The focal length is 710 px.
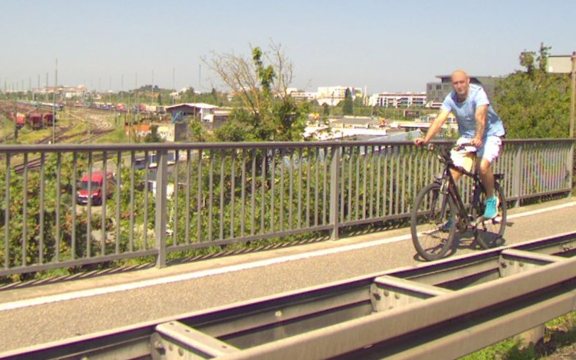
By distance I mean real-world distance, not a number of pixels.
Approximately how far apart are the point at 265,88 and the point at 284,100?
82 cm

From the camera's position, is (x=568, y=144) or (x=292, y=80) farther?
(x=292, y=80)

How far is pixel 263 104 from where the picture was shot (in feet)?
48.2

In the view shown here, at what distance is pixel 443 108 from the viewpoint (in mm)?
7522

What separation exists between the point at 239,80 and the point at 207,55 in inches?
61.6

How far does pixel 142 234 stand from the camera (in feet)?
36.7

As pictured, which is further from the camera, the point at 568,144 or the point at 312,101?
the point at 312,101

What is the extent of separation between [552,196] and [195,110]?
22.9 feet

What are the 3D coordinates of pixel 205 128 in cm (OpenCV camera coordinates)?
(-190, -112, 1600)

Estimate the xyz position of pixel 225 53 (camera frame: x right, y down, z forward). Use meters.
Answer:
(-1.50, -2.90, 16.68)

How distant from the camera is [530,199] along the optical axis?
463 inches

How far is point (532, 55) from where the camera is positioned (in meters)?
47.1

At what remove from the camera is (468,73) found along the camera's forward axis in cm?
731

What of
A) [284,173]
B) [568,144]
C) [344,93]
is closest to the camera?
[284,173]

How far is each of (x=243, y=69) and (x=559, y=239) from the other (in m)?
7.55

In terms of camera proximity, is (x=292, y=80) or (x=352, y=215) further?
(x=292, y=80)

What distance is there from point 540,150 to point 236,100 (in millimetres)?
6063

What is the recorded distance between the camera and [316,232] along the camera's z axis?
8241 mm

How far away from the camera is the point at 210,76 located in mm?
15863

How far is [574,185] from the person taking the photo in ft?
45.2

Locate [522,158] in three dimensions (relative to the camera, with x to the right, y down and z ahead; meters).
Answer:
(3.46, -0.33, 11.19)

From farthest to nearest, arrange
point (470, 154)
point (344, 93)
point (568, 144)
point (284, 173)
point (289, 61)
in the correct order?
point (344, 93), point (289, 61), point (568, 144), point (284, 173), point (470, 154)

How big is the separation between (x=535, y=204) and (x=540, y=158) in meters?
0.76
